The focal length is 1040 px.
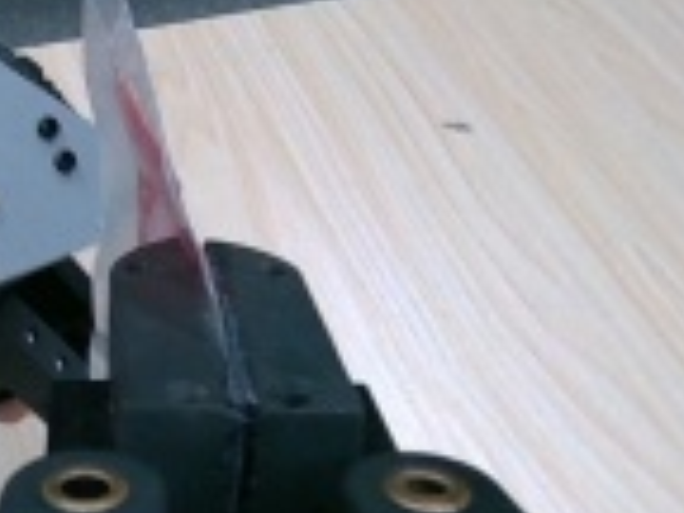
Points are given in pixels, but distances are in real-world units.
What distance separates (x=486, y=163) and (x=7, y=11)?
1002 mm

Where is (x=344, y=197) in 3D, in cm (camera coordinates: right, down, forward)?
(-0.1, -2.8, 49.3)

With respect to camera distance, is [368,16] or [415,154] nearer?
[415,154]

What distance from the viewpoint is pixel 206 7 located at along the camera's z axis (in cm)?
143.6

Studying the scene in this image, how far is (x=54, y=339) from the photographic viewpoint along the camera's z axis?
0.241 metres

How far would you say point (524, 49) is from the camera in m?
0.589

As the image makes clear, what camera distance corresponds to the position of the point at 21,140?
0.190 m

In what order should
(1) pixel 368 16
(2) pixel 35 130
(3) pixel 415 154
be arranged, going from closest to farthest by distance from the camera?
(2) pixel 35 130 < (3) pixel 415 154 < (1) pixel 368 16

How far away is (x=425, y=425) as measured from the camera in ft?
1.390

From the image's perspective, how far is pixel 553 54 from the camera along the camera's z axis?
0.590 metres

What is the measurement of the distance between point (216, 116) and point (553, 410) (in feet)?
0.674

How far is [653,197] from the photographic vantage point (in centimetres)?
53.5

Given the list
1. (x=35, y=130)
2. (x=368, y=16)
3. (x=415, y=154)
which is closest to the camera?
(x=35, y=130)

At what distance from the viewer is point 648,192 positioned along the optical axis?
0.536 metres

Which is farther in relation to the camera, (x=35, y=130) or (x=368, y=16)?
(x=368, y=16)

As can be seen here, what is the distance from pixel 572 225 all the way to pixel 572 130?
65 millimetres

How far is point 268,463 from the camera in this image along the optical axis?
0.265 feet

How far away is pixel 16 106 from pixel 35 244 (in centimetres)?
2.7

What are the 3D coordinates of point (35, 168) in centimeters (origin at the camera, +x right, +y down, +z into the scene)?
(-5.8, -1.7, 19.1)

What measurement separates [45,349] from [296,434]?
0.170 meters

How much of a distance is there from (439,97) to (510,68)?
0.158 feet

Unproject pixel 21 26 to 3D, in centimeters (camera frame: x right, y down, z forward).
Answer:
(-42.2, -30.8, 131.7)

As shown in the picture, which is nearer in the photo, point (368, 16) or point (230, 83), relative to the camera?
point (230, 83)
